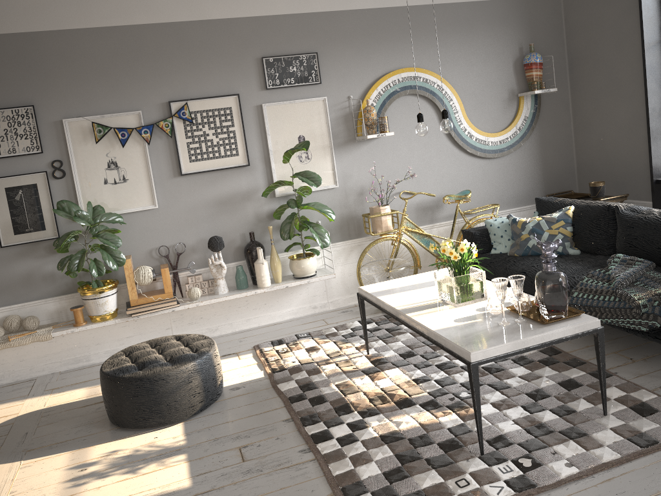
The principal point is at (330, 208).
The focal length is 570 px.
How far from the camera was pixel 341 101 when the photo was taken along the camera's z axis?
509 centimetres

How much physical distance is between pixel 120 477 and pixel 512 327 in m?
2.09

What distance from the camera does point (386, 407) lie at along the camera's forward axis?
317 cm

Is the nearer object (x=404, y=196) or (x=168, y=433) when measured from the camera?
(x=168, y=433)

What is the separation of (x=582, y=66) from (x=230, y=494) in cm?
497

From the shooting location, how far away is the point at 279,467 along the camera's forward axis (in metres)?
2.76

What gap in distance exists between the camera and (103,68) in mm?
4477

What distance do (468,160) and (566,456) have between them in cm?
340

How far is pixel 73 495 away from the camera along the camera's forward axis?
276 centimetres

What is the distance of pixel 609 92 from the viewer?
17.5ft

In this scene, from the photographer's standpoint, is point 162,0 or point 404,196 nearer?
point 162,0

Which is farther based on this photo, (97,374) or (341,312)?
(341,312)

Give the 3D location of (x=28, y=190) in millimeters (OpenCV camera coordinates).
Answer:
(-2310, -143, 4362)

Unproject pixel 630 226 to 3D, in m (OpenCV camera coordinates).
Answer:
(2.04, 0.12, 3.88)

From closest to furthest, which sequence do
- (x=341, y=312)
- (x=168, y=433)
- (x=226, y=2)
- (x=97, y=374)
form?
(x=168, y=433) < (x=97, y=374) < (x=226, y=2) < (x=341, y=312)

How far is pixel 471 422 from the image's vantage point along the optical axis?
289 centimetres

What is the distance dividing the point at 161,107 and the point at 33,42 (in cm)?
103

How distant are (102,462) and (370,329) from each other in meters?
2.13

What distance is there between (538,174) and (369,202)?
1911 mm

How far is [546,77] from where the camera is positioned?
5.71 m

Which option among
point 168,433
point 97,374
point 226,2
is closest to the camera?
point 168,433

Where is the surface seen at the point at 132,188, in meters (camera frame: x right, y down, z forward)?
(-1.59, -0.17, 4.59)

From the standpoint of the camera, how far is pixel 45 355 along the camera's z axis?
177 inches
